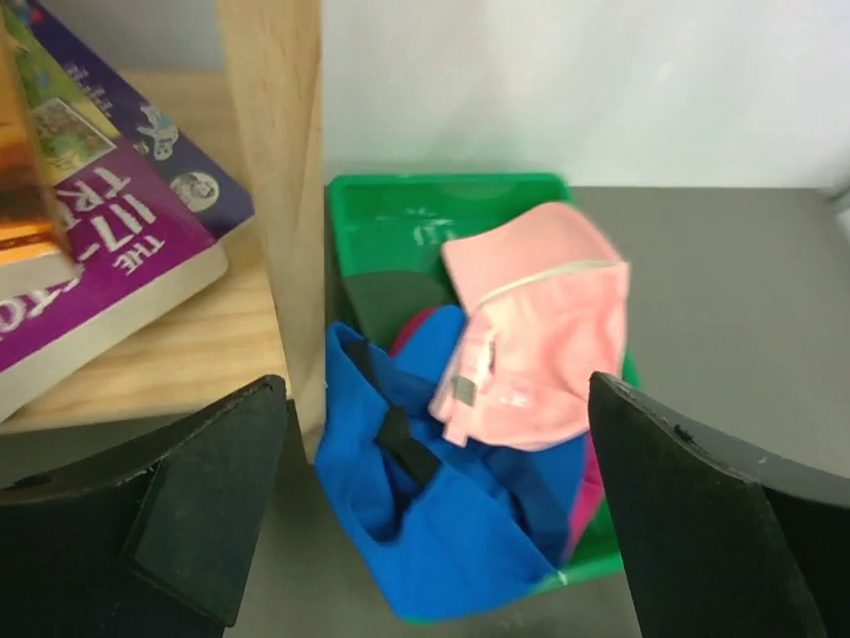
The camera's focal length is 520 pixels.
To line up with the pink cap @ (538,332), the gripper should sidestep right.
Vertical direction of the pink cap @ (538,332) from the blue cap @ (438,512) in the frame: up
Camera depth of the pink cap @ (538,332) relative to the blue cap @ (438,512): farther.
